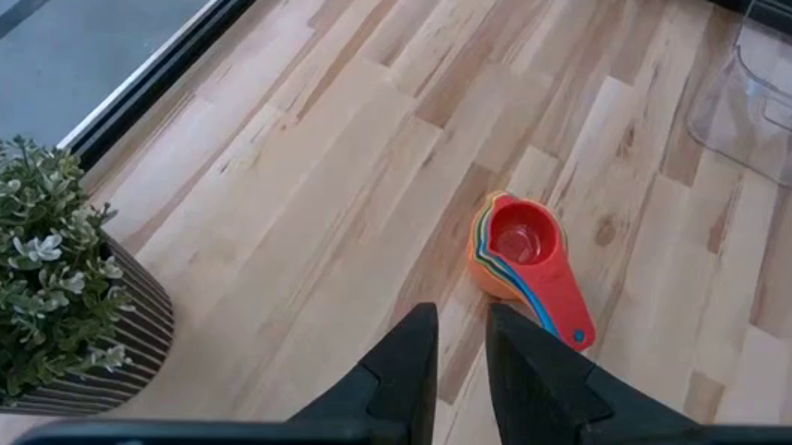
the potted green plant forward distance from tips along the gripper's pointing direction:
128 mm
